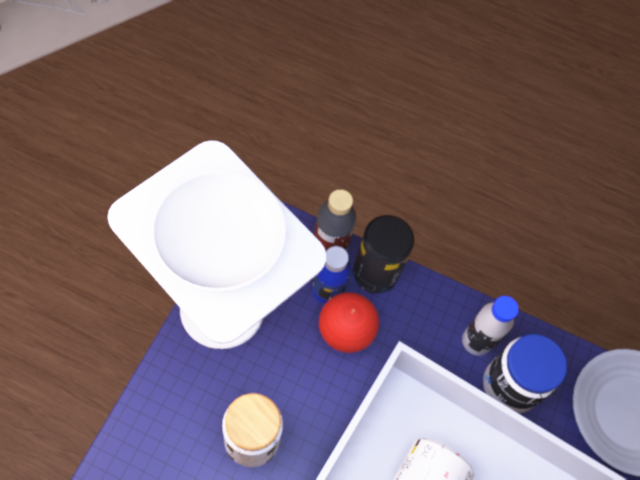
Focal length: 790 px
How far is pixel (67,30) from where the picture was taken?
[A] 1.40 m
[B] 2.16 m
[B]

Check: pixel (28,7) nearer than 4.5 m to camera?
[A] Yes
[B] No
[A]

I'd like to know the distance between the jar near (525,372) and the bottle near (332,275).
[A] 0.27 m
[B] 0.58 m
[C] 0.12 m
[A]

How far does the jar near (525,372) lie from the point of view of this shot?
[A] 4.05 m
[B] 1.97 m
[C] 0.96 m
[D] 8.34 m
[C]

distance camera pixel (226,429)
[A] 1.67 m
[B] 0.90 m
[B]

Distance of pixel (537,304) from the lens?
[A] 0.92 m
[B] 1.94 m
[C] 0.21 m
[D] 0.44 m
[B]

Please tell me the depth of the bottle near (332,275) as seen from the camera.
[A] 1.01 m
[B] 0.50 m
[A]

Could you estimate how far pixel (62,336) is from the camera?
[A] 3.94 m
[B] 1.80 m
[B]

